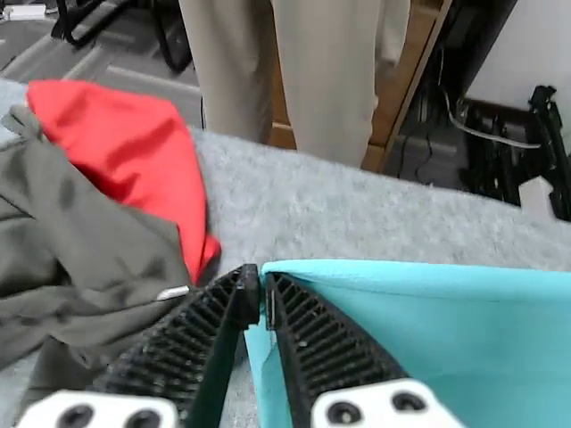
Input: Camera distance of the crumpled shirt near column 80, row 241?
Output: approx. 25.2 centimetres
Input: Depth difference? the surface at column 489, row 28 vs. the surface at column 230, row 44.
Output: approx. 59.7 centimetres
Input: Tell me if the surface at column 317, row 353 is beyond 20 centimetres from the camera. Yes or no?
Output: no
